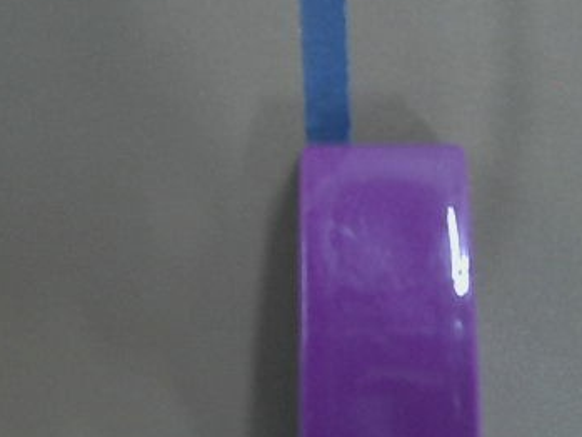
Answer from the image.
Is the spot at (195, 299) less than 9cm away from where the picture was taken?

No.

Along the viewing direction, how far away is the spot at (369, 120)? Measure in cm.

Approx. 16.6cm.

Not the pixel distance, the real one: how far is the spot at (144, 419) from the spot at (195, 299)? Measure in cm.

Approx. 2.9cm.

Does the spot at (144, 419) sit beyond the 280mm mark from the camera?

No.

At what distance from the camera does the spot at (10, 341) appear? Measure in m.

Approx. 0.175m.

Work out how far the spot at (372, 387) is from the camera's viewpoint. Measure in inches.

Approx. 5.6in.

